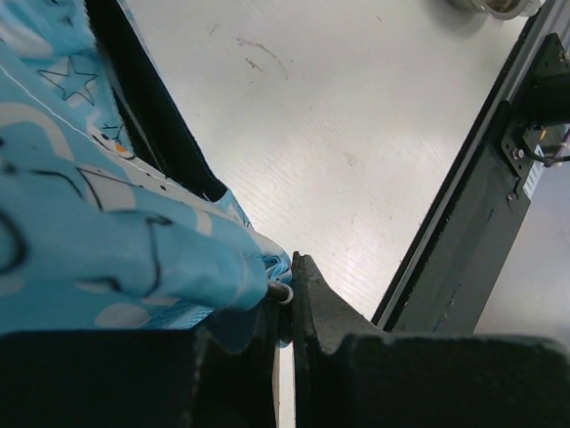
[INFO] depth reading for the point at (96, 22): 21.3 centimetres
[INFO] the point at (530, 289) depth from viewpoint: 52.6 centimetres
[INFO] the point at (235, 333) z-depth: 7.6 centimetres
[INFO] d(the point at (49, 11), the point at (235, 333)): 20.5 centimetres
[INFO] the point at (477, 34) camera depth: 42.3 centimetres
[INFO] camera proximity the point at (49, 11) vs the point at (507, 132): The point at (49, 11)
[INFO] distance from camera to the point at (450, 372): 3.1 centimetres
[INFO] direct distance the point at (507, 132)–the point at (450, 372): 51.2 centimetres
